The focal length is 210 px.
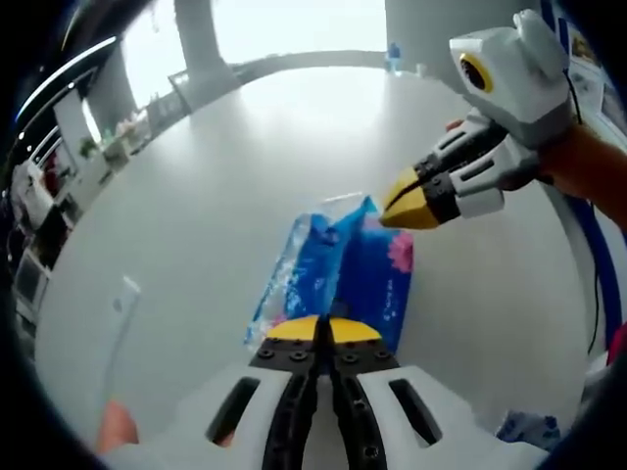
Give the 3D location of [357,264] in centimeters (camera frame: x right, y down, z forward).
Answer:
(2.5, 2.5, 14.7)

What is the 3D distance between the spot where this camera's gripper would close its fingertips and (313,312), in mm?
8

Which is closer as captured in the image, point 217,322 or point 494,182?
point 494,182

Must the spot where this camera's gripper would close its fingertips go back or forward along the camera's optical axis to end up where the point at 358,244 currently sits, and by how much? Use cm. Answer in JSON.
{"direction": "forward", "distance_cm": 2.9}

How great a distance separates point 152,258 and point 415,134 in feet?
1.504

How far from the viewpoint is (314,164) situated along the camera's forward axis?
0.277m

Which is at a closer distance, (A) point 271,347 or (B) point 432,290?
(A) point 271,347

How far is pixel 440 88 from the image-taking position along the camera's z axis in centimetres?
69.2

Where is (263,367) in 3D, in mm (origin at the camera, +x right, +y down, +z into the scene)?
(-22, 52, 63)

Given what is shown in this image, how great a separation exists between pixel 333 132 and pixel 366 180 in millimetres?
153

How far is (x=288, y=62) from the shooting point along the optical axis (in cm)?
148.4

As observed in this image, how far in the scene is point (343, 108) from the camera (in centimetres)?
43.7

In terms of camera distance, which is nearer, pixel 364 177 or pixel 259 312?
pixel 259 312

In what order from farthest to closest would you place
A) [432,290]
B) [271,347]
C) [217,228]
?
[217,228], [432,290], [271,347]

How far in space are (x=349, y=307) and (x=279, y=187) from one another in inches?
6.78

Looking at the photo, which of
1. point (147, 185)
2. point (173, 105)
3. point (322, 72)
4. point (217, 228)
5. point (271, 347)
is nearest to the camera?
point (271, 347)

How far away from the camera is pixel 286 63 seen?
1496 millimetres

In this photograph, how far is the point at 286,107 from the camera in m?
0.483

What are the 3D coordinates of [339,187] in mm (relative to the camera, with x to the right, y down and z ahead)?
(20, -50, 239)

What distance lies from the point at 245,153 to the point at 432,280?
0.330 m

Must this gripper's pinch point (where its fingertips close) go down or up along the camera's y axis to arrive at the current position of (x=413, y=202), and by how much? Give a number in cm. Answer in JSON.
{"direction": "up", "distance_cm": 7.0}

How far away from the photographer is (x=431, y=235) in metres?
0.185

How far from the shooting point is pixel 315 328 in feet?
0.312

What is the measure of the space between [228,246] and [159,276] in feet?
0.318

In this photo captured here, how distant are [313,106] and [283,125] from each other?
0.452 ft

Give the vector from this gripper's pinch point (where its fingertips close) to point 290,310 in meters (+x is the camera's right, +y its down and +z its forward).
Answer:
(-0.019, 0.006, 0.011)

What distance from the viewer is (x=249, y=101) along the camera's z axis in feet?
1.993
